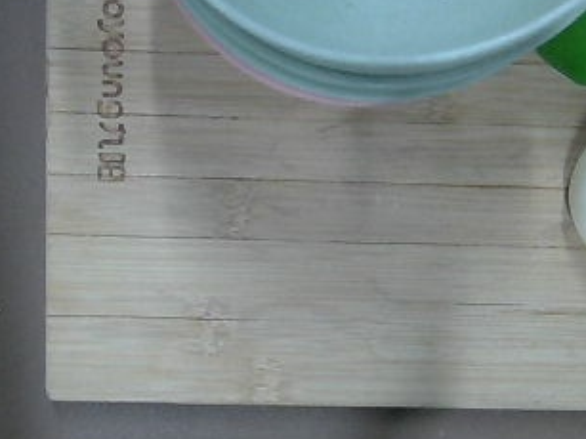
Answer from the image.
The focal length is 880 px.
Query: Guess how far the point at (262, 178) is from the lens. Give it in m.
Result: Approximately 0.329 meters.
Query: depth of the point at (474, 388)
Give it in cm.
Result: The point at (474, 388) sits about 34.7 centimeters away.
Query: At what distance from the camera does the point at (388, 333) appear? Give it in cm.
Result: Somewhere near 34.1 centimeters.
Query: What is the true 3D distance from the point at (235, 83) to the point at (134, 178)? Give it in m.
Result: About 0.051 meters, straight-line.
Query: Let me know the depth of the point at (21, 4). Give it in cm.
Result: I'd say 32.8 centimeters.
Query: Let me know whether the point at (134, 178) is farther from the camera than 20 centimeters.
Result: yes
